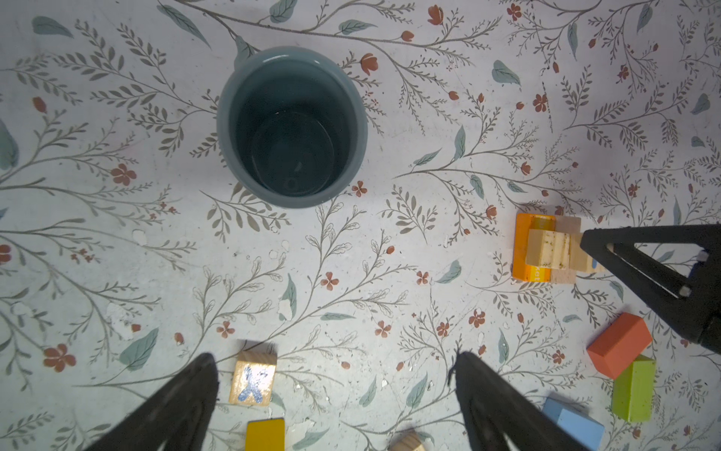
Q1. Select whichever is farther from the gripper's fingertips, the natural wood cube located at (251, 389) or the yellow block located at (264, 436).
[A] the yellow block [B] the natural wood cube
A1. A

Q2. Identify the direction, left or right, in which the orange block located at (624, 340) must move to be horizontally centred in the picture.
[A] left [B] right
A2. A

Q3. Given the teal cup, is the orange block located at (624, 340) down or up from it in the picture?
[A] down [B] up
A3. A

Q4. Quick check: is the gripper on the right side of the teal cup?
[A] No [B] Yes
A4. B

